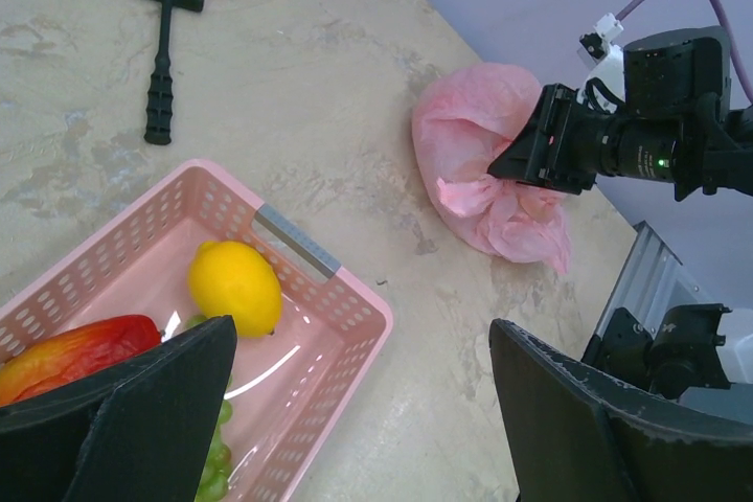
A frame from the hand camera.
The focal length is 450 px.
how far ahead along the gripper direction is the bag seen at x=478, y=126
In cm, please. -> Around 38.8 centimetres.
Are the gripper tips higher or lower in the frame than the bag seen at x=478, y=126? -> Lower.
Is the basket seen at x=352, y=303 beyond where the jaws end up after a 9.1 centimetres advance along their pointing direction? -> Yep.
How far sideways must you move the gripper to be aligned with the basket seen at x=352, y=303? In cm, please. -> Left 1.8 centimetres.
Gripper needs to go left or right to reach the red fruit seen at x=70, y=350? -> Left.
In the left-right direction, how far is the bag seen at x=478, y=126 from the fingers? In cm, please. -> Right 12.1 centimetres.
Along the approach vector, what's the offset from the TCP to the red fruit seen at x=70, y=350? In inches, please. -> Around 2.7 inches.
